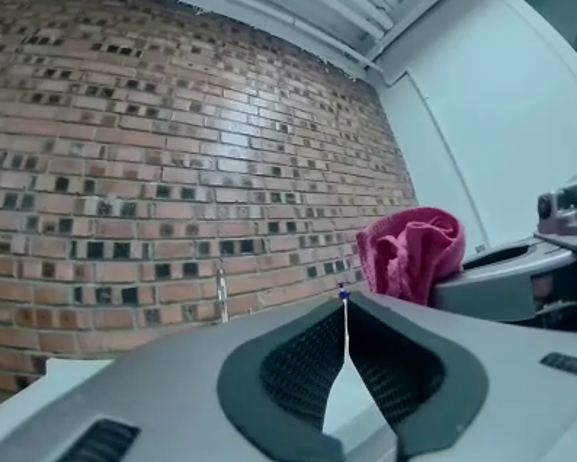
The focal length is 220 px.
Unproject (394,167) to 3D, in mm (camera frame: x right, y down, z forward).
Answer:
(744, -440, 1378)

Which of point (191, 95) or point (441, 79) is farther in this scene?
point (441, 79)

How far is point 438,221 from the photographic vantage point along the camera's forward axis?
133 millimetres

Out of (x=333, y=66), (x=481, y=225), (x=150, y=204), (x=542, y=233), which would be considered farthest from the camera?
(x=333, y=66)

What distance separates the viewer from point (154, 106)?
692 millimetres

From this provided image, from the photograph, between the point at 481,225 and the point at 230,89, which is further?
the point at 481,225

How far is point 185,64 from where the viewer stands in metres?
0.78

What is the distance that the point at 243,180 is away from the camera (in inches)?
32.02

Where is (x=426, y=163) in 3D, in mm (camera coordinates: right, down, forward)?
(990, -474, 1321)

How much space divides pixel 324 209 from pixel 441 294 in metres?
0.87

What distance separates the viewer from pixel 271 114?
3.116ft

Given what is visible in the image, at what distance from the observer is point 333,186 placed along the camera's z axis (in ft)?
3.39

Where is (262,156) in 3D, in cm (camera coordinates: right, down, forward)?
(-11.5, -30.3, 87.9)

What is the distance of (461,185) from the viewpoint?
1118mm

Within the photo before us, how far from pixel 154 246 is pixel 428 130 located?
1718 mm

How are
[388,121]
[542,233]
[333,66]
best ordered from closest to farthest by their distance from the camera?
[542,233]
[333,66]
[388,121]

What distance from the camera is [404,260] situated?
121 mm

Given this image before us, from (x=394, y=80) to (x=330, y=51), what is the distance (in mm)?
606

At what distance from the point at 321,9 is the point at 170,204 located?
1.78 m

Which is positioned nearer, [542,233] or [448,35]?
[542,233]

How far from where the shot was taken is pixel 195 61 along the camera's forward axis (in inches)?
31.59

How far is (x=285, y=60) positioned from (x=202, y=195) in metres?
1.00

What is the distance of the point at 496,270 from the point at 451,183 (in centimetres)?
149.1
